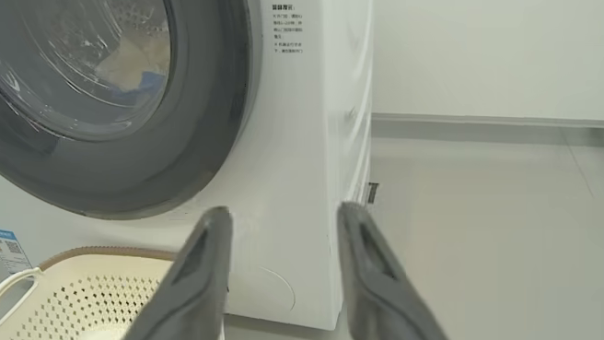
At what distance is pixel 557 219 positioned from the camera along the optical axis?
2.900 ft

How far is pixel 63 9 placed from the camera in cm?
58.7

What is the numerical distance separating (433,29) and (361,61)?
44.1 cm

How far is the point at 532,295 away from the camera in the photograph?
727 mm

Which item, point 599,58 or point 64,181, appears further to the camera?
point 599,58

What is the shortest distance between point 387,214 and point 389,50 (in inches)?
15.84

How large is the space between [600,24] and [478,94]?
11.02 inches

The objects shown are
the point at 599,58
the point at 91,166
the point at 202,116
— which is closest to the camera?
the point at 202,116

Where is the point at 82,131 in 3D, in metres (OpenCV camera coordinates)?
(-0.288, -0.050, 0.583)

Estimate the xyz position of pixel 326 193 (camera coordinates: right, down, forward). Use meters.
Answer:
(0.028, 0.027, 0.523)

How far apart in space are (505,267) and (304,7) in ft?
1.957

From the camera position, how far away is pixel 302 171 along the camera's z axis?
515 millimetres

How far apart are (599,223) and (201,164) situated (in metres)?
0.778

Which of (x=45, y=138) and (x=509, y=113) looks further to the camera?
(x=509, y=113)

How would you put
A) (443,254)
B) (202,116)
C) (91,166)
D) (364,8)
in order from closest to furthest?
(202,116) < (91,166) < (364,8) < (443,254)

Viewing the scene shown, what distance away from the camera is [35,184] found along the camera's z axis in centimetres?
58.5

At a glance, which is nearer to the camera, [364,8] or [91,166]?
[91,166]

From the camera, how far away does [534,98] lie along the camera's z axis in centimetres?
106.9

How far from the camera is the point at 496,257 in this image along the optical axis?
0.807 m

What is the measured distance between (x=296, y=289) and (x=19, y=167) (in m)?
0.402

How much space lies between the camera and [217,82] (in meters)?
0.439

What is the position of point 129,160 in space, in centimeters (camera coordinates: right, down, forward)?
(-20.8, -1.1, 53.8)

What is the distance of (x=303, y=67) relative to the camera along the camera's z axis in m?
0.447
